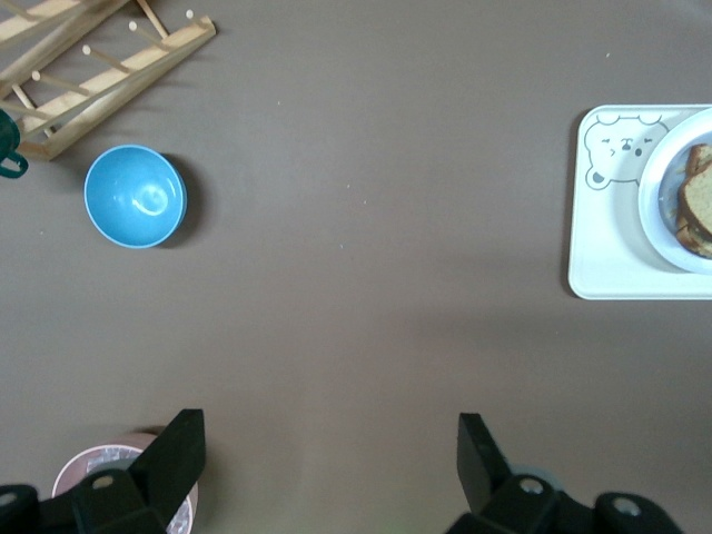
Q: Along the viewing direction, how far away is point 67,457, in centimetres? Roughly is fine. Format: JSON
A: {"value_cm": 68}
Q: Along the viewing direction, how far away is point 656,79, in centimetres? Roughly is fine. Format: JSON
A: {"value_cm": 58}
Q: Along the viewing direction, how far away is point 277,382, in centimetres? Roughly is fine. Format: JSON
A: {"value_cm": 66}
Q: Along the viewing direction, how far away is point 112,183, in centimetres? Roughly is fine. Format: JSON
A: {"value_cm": 58}
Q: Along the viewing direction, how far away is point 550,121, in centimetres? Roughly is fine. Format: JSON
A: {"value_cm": 59}
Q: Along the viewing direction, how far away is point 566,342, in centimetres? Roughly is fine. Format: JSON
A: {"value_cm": 64}
